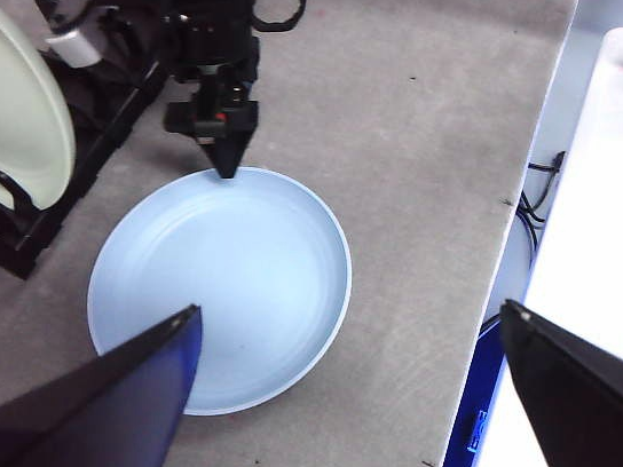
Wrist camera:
**Question:** Under 390 mm from my fingertips to the blue plate located at 218,284? Write 1 for yes and 0 for no.
**Answer:** 1

**Question:** lateral delta fingertips to the plate rack located at 91,156
Measure in mm.
**Answer:** 231 left

**Question:** Would moving the gripper 190 mm in its pointing direction leave it still before the plate rack located at 91,156? Write 1 for yes and 0 for no.
**Answer:** 1

